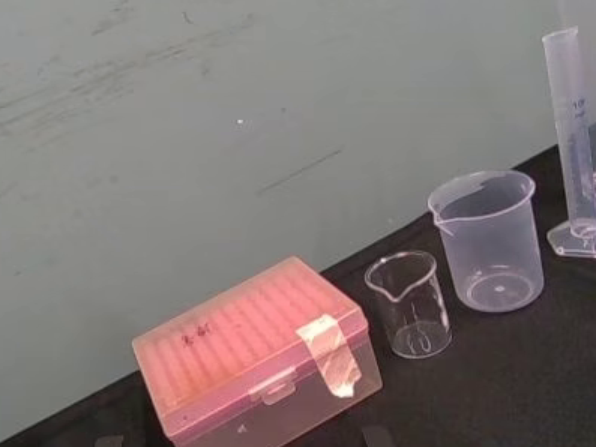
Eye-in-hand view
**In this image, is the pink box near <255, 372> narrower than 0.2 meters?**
yes

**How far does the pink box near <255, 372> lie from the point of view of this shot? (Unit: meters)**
Around 0.312 meters.

